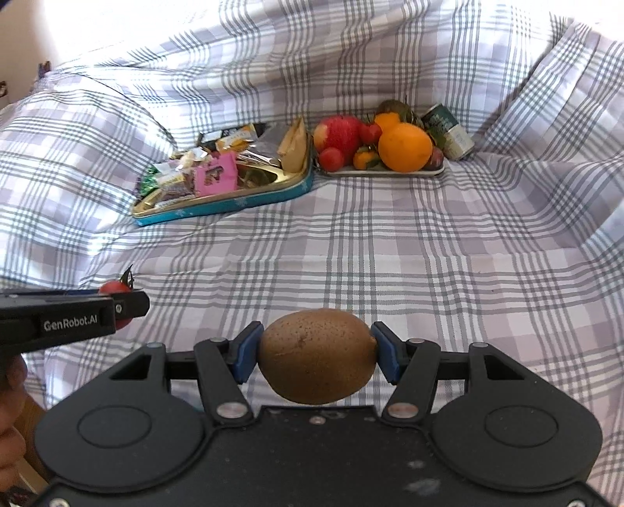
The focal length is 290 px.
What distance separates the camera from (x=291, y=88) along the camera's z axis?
45.9 centimetres

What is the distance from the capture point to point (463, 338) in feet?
0.699

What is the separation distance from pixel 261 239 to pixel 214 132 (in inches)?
11.95

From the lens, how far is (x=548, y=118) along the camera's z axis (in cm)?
26.8

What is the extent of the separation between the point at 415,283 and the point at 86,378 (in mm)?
367

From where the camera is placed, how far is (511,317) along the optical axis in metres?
0.216

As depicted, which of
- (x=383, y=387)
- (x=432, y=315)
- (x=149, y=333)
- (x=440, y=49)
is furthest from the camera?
(x=440, y=49)

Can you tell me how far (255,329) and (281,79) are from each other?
43.6cm

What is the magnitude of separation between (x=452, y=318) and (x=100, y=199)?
0.524 meters

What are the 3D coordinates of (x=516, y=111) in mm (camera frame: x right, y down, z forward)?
(286, -213, 315)

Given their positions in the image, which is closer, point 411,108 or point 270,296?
point 270,296

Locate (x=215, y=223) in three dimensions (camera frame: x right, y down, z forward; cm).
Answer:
(-13.4, -4.5, 35.7)

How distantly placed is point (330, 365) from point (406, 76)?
0.461 m

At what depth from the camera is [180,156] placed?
481 millimetres

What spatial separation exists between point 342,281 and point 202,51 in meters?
0.466

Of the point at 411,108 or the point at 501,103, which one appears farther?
the point at 411,108

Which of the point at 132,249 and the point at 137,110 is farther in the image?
the point at 137,110

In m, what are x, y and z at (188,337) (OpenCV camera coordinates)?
(-0.127, 0.076, 0.255)

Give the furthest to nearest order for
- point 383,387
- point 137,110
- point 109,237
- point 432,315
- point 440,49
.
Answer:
point 137,110
point 109,237
point 440,49
point 432,315
point 383,387

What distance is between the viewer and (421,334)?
223mm

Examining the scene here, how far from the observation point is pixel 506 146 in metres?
0.352

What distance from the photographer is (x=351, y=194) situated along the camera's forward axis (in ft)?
1.200

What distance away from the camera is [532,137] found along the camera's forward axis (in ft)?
0.999
